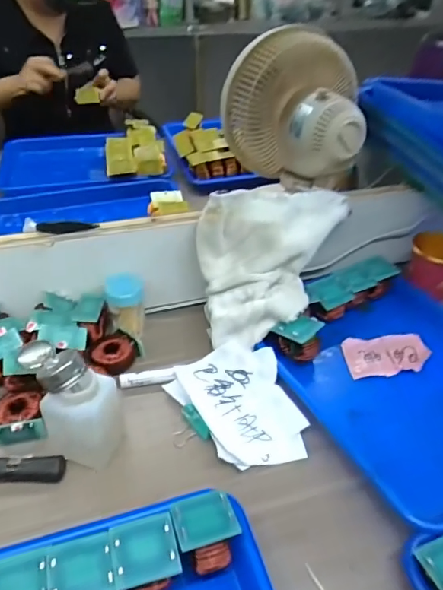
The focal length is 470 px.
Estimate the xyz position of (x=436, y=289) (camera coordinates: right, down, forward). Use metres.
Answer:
(0.298, -0.008, 0.645)

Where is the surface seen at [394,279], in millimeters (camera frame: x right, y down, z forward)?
(251, -23, 675)

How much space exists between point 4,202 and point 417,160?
684 millimetres

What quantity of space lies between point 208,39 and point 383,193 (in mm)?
1680

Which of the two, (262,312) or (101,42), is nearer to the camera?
(262,312)

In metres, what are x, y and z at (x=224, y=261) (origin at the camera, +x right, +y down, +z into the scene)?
(0.003, -0.040, 0.568)

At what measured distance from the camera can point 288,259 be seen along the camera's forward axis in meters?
0.563

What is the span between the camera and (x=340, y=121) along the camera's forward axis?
602 millimetres

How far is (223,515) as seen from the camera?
0.361 metres

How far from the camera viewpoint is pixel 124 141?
1003mm

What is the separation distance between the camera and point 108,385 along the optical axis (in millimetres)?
430

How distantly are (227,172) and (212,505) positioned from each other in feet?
2.323

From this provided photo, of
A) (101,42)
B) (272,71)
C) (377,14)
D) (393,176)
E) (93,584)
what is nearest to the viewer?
(93,584)

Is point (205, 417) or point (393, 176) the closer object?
point (205, 417)

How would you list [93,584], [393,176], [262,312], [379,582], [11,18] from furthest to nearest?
[11,18]
[393,176]
[262,312]
[379,582]
[93,584]

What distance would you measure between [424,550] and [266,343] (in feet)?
0.865

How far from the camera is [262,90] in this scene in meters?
0.669

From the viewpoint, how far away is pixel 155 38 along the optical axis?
6.656 feet

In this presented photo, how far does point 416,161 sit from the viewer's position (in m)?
0.651

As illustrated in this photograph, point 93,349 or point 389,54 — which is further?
point 389,54

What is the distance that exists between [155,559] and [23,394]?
9.28 inches

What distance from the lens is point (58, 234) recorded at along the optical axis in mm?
536

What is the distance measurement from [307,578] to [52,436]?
254 millimetres
